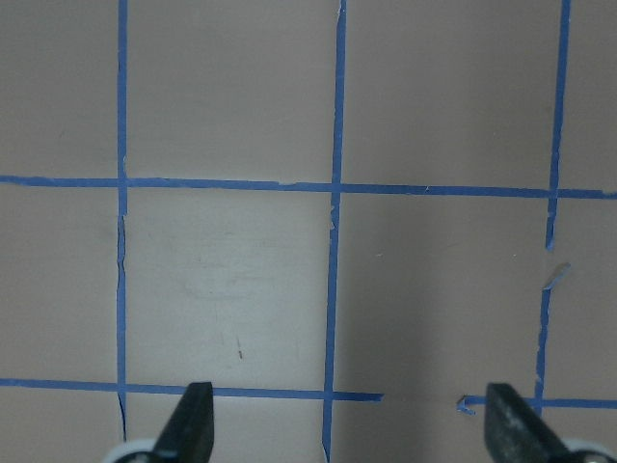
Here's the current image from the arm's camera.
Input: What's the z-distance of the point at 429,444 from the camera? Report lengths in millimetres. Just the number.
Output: 519
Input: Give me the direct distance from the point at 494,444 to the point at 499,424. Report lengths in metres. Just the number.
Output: 0.009
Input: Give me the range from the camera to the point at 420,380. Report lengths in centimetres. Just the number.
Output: 51.4
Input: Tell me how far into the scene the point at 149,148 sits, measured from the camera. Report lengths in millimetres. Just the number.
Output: 499
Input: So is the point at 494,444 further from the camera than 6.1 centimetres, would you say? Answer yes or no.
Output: Yes.
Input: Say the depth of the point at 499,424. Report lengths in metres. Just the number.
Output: 0.134
